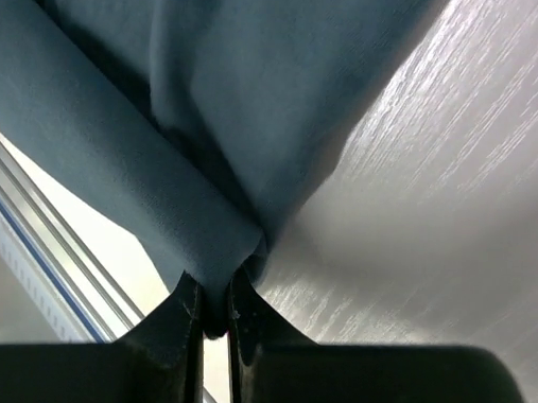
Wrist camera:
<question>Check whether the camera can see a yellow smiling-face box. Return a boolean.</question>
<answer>False</answer>
<question>t-shirt visible? Return a boolean.</question>
<answer>True</answer>
